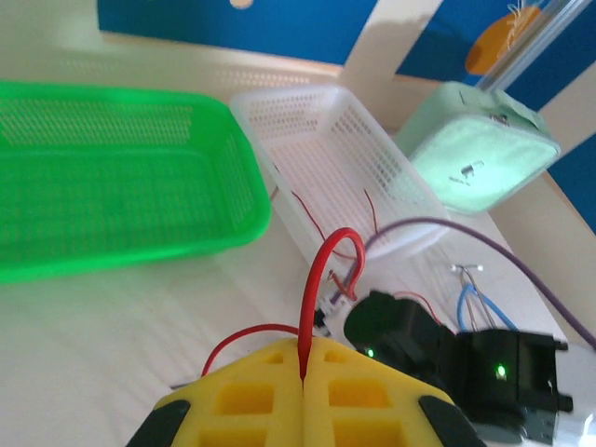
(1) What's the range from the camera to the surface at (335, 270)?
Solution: 0.468 m
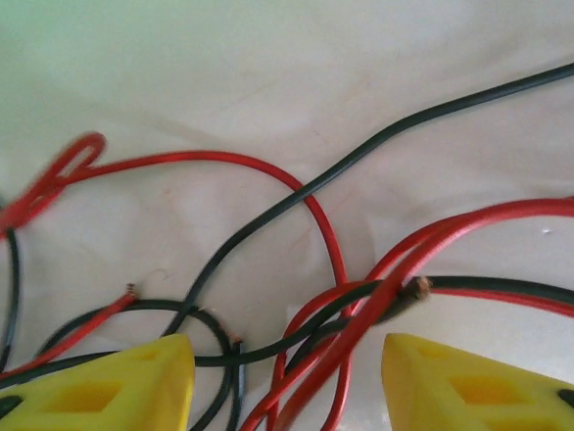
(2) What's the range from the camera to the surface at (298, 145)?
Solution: 0.119 m
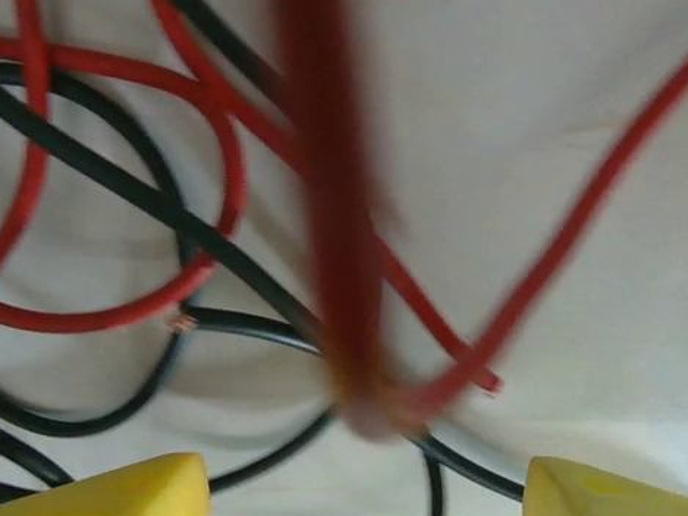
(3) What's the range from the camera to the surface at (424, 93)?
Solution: 0.086 m
